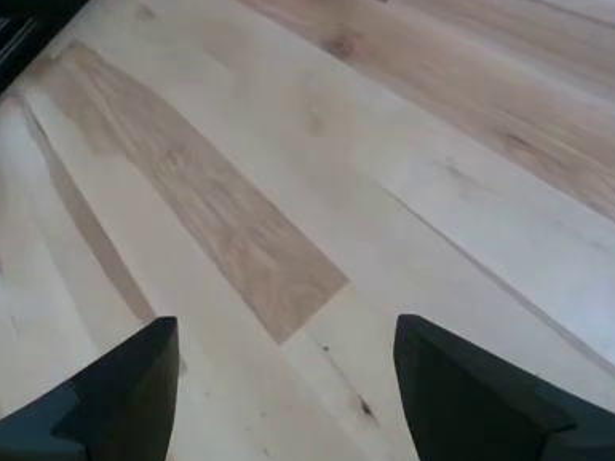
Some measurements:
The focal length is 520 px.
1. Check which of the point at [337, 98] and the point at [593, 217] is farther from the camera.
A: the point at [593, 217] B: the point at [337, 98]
B
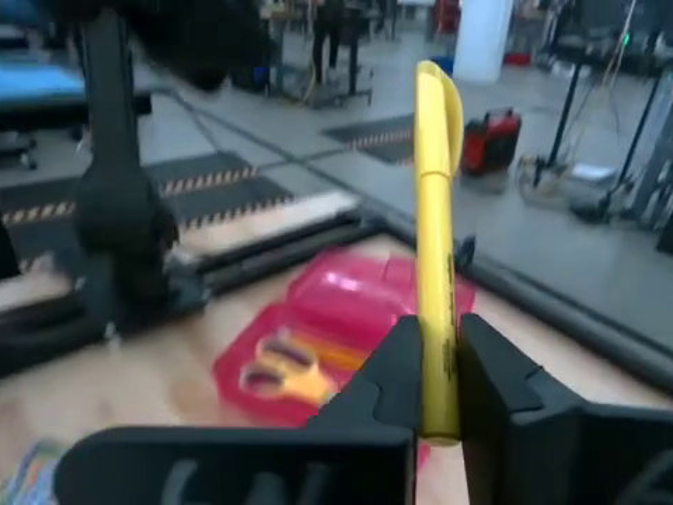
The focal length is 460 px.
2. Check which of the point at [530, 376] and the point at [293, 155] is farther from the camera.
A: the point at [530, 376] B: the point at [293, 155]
B
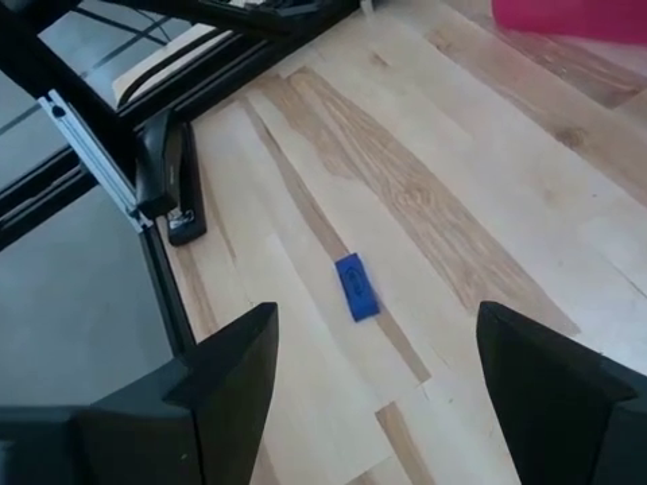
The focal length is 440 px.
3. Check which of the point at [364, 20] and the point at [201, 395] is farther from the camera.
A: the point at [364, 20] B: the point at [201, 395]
A
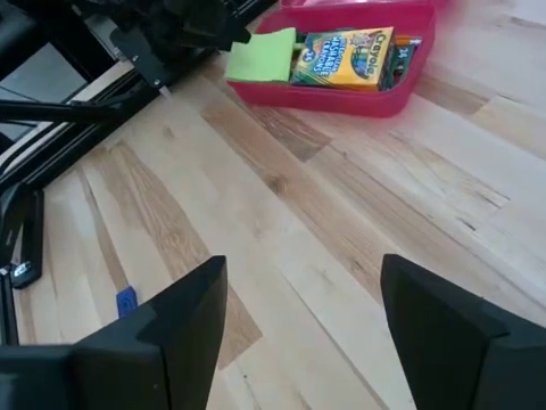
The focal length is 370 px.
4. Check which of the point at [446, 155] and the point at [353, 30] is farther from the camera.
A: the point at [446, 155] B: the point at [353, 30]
B
